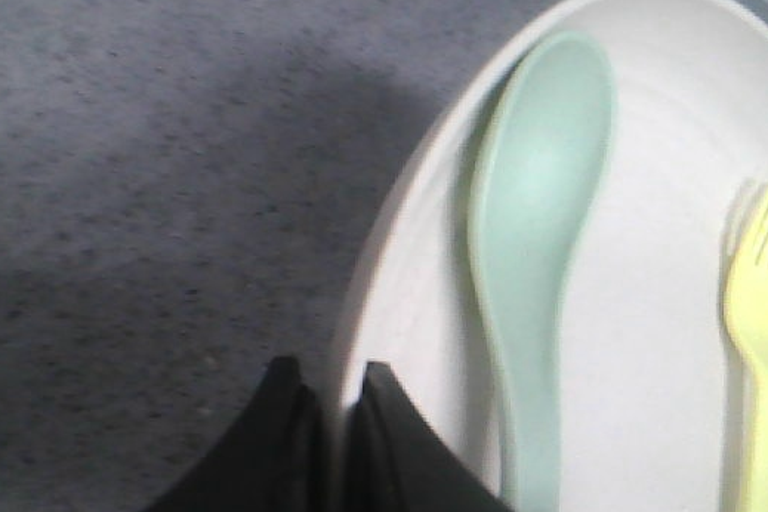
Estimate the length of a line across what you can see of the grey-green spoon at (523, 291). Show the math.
Real span ≈ 9.2 cm
Edges: (502, 444), (559, 35)
Span in the image = √((559 − 502)² + (444 − 35)²) = 413 px
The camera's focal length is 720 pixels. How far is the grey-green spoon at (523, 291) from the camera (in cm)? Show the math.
Distance = focal length × real span ÷ span in the image = 720 × 9.2 ÷ 413 = 16.0 cm
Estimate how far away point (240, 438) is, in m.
0.092
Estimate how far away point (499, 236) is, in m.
0.162
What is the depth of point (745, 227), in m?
0.223
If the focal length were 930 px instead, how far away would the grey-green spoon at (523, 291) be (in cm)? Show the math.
Distance = focal length × real span ÷ span in the image = 930 × 9.2 ÷ 413 = 20.7 cm
